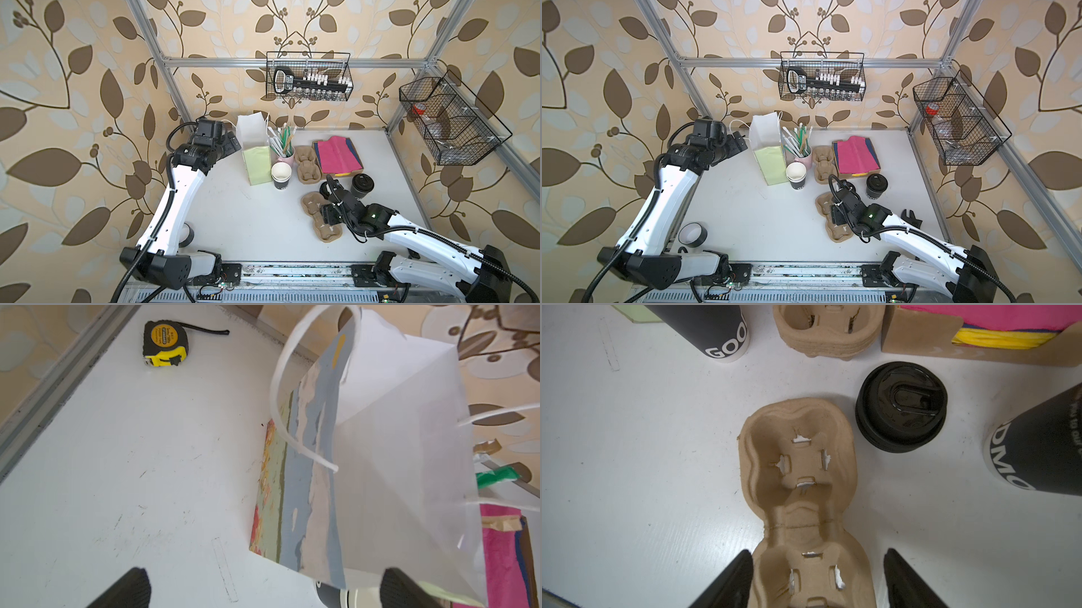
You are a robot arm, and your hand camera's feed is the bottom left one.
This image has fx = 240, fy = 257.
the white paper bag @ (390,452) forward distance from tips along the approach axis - 192 millimetres
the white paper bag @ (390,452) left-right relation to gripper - Right
